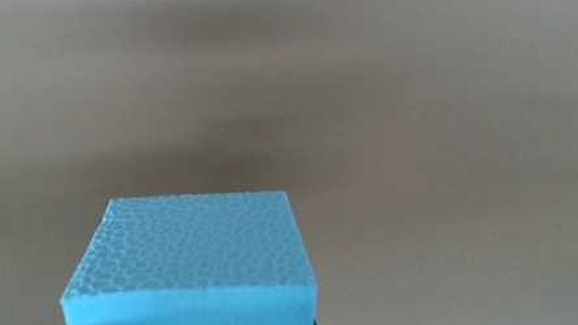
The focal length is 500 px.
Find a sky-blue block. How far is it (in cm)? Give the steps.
Pixel: (191, 295)
Opposite edges: (65, 316), (314, 316)
Span in pixels = 314 - 65 = 249 px
Real span ≈ 6.5 cm
Distance from the camera = focal length × real span / span in pixels = 500 × 6.5 / 249 = 13.1 cm
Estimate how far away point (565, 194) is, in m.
0.339
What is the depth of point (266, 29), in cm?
29.2
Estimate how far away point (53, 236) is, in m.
0.327
